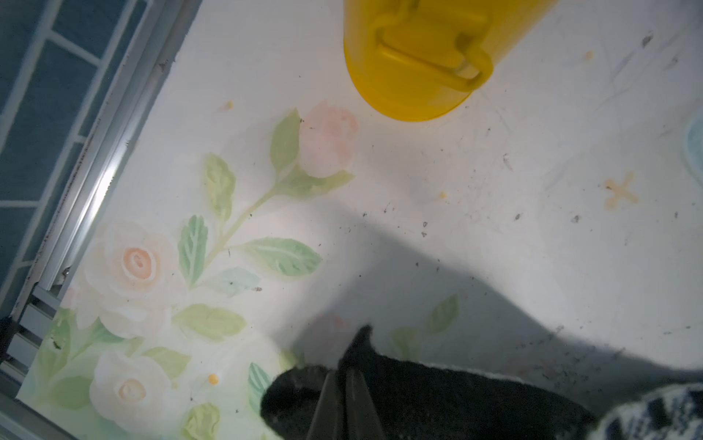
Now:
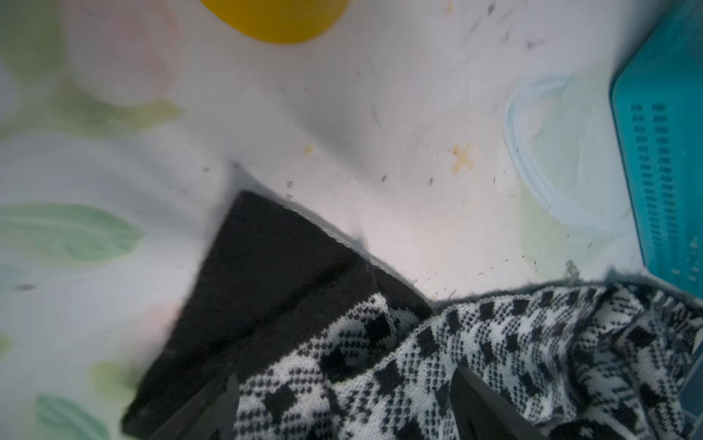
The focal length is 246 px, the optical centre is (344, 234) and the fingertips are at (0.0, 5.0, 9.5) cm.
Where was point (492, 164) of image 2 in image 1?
[670, 196]
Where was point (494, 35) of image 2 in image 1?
[654, 63]
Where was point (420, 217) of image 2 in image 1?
[565, 256]
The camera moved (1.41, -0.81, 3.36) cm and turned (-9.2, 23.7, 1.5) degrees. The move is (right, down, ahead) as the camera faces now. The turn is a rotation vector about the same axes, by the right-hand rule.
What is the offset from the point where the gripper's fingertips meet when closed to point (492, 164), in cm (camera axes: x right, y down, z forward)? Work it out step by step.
Match in image 1: (670, 196)
Lens distortion: small
With the camera's turn undone = (670, 196) rotated by (9.2, -23.7, -1.5) degrees = (486, 168)
Parallax in x = 486 - 492 = -6 px, too small to triangulate
Depth by eye: about 19.5 cm
Right of the camera: about 11.8 cm
Down from the camera: about -5.2 cm
From the fingertips = (right, down, depth) - fingertips = (11.8, -5.2, 19.5) - (0.0, 5.0, 9.5) = (11.8, -10.2, 10.0) cm
If I closed now, would that point be between the fingertips? no
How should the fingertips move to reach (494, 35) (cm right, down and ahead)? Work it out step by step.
Match in image 1: (654, 63)
Lens distortion: small, but non-square pixels can throw off triangulation
Depth by eye: about 16.8 cm
Right of the camera: about 10.3 cm
Down from the camera: about -12.8 cm
From the fingertips = (right, down, depth) - fingertips = (10.3, -12.8, 16.8) - (0.0, 5.0, 9.5) = (10.3, -17.8, 7.3) cm
If I closed now, would that point be between the fingertips? no
